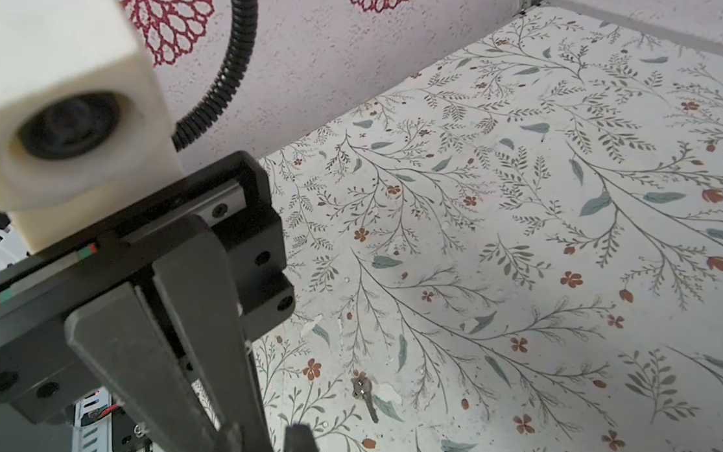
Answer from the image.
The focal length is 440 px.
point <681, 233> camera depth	18.1 inches.
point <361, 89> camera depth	31.0 inches.
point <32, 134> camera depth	2.5 inches.
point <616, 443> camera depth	14.2 inches.
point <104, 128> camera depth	2.9 inches.
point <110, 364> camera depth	3.9 inches.
